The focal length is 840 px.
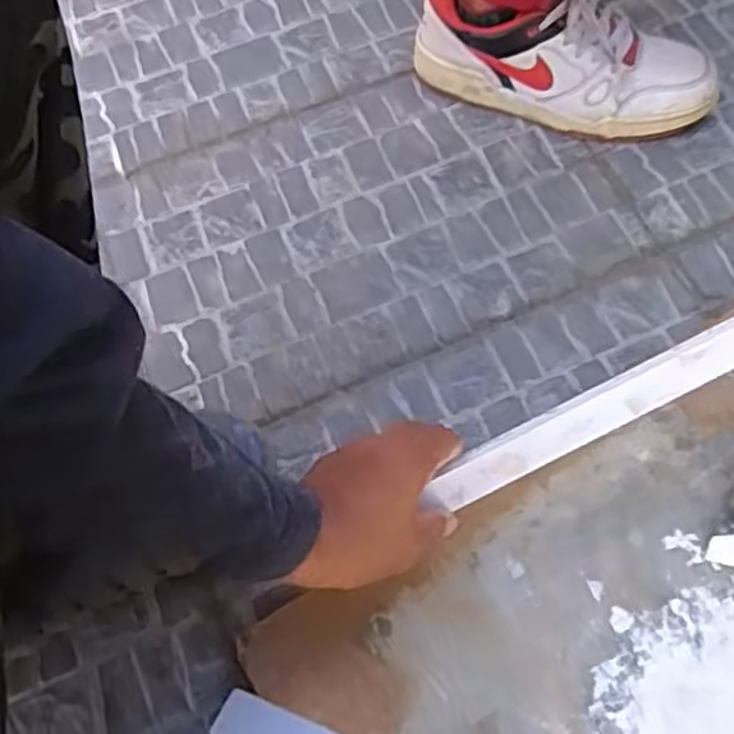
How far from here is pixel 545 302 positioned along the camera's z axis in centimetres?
72.4

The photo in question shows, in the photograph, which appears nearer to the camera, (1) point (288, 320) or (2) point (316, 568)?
(2) point (316, 568)

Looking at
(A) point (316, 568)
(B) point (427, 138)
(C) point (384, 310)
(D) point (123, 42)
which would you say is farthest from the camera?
(D) point (123, 42)

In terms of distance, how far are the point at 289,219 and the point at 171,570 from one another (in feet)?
1.110

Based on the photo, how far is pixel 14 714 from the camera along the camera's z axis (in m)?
0.629

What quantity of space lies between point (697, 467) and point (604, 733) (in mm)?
203

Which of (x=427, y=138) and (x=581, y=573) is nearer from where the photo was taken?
(x=581, y=573)

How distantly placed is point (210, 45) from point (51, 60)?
0.534 meters

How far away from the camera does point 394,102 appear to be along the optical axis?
854 mm

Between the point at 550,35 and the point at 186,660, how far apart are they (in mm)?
600

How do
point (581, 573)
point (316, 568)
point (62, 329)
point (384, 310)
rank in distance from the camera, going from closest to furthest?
point (62, 329) → point (316, 568) → point (581, 573) → point (384, 310)

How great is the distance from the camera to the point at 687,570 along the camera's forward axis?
1.984 ft

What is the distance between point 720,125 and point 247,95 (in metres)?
0.482

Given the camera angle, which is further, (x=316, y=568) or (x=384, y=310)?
(x=384, y=310)

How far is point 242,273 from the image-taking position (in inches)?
30.42

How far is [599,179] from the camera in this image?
778 mm

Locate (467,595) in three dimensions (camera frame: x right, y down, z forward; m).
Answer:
(0.072, 0.161, 0.610)

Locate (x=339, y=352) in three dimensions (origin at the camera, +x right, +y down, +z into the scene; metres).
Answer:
(-0.023, -0.013, 0.721)

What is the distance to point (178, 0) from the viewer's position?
964 mm

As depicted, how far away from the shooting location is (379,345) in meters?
0.718

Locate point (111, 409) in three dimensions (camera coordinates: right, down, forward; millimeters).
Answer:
(-105, 17, 356)

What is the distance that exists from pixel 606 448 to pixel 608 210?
23.4cm

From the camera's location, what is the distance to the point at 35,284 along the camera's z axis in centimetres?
35.7
